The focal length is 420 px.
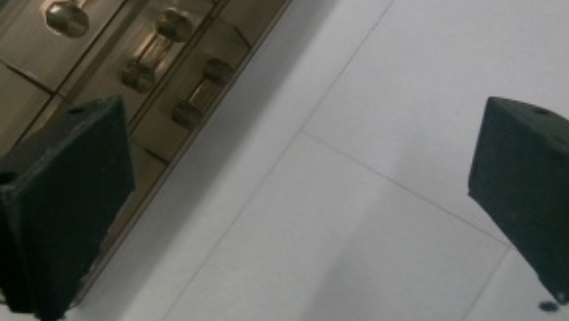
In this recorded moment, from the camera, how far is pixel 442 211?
0.152 meters

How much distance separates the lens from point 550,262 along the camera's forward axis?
0.078m

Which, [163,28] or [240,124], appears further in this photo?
[240,124]

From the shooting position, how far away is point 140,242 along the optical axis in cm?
19.6

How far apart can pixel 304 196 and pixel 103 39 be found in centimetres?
9.8

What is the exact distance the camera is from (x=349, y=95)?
0.184 metres

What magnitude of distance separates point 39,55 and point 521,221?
14.7 cm

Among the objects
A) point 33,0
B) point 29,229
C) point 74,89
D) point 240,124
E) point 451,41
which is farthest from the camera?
point 240,124

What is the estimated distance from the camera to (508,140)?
0.088 m

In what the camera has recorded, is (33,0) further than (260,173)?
No

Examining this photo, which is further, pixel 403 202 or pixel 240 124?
pixel 240 124

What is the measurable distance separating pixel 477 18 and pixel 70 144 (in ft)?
0.538

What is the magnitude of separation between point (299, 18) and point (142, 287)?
14.9 cm

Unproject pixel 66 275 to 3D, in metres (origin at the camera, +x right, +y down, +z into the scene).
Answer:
(-0.039, 0.021, 0.074)

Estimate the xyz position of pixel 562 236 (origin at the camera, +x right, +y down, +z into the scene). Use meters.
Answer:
(0.049, 0.014, 0.076)

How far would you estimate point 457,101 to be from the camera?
165 millimetres

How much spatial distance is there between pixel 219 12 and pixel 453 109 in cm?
10.7

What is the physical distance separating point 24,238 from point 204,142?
142 millimetres

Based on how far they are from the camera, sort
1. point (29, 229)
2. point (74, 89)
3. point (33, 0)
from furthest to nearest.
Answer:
point (74, 89)
point (33, 0)
point (29, 229)

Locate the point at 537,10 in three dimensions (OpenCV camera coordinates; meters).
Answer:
(0.099, -0.059, 0.166)

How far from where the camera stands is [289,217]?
0.173 m

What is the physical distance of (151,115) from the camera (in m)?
0.182

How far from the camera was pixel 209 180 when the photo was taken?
19.5 centimetres
